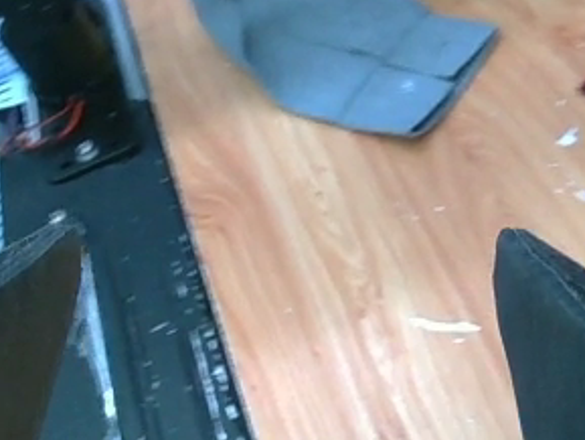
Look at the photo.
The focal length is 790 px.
**Question:** Who's closer to the camera, the spot at (405, 286) or the spot at (229, 167)?
**Answer:** the spot at (405, 286)

**Question:** Which has more distance from the camera: the spot at (403, 414) or the spot at (134, 220)?
**Answer:** the spot at (134, 220)

**Question:** Tell me: the spot at (256, 104) or the spot at (571, 205), which is nearer the camera?
**Answer:** the spot at (571, 205)

**Question:** Looking at this photo, what's the depth of the spot at (373, 339)? [inches] Roughly is fine.
**Answer:** 16 in

**Question:** Distance from the spot at (405, 286) to the spot at (256, 104)? [inches] Roughly is fine.
**Answer:** 7 in

